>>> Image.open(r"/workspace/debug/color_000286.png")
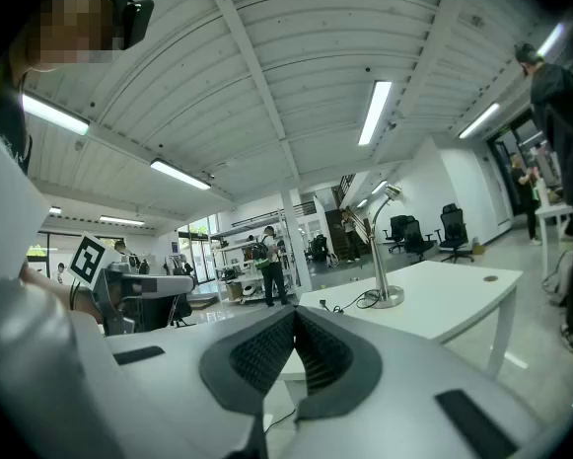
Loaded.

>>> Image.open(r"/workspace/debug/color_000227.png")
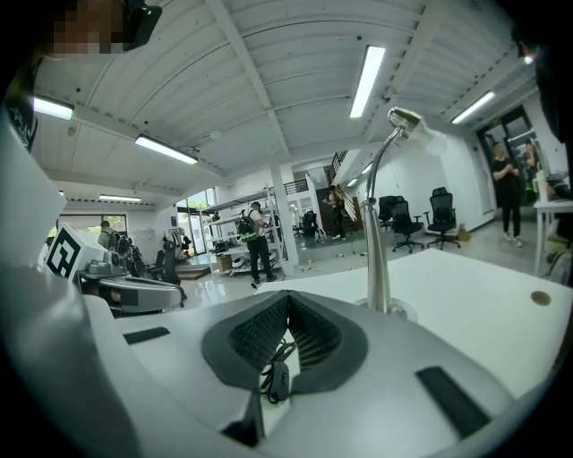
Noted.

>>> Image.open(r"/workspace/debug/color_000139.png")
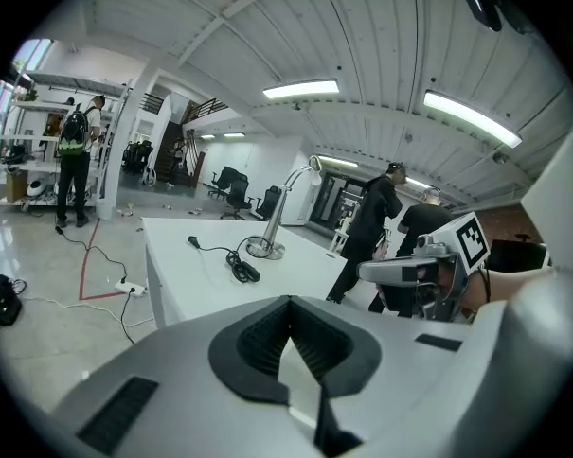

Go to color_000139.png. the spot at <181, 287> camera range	0.7 ft.
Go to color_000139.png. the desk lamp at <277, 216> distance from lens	1.7 ft.
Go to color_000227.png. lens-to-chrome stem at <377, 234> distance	0.6 ft.
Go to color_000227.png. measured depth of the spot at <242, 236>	7.4 ft.
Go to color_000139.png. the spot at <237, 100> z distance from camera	8.2 ft.
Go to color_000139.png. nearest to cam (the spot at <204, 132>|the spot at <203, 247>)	The spot at <203, 247>.
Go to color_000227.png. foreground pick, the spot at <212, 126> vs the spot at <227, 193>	The spot at <212, 126>.
